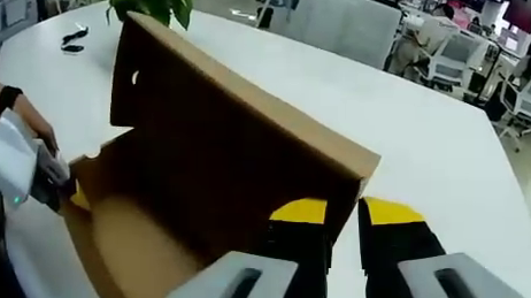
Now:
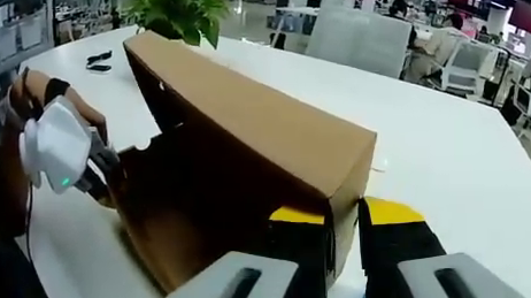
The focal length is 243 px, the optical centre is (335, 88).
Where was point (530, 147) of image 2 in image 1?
[512, 147]
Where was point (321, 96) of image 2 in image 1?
[295, 85]
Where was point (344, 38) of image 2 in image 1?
[328, 21]
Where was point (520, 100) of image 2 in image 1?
[507, 97]
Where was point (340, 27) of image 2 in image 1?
[329, 7]
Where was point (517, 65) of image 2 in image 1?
[508, 61]
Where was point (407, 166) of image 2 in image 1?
[380, 176]
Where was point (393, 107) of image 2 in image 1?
[373, 103]
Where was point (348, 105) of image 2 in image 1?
[324, 98]
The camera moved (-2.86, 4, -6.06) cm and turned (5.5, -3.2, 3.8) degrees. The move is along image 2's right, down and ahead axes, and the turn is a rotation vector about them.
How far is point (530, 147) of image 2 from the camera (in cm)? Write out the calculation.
In image 1: (512, 147)
Lens distortion: too large to triangulate
Depth ≈ 228.3 cm
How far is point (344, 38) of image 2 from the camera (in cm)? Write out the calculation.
In image 1: (328, 21)
Lens distortion: small
With the camera's turn undone = (328, 21) rotated by (-5.5, 3.2, -3.8) degrees = (338, 46)
Parallax in y = 46 - 38 = 8 px, too small to triangulate
Depth ≈ 113.6 cm
